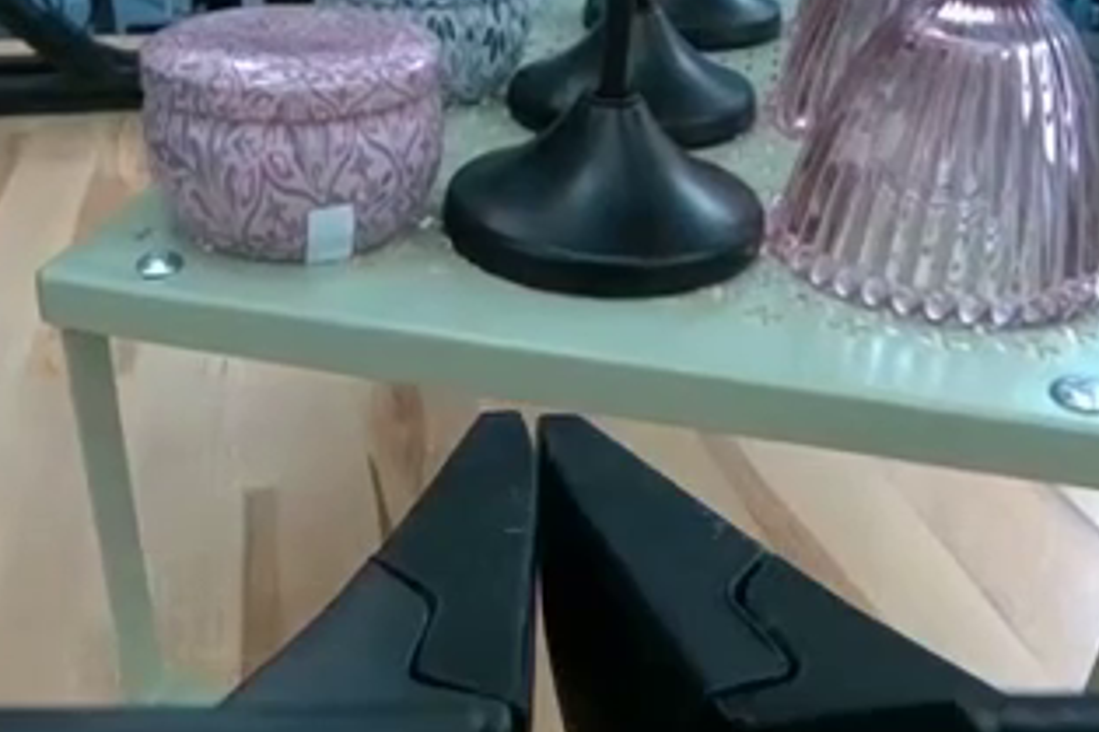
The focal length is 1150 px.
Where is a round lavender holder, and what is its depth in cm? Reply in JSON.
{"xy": [292, 106], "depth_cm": 21.1}
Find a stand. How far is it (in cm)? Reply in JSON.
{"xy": [586, 211], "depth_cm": 22.4}
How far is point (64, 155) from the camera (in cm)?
65.9
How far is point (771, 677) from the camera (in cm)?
6.2
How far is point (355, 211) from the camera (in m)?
0.227
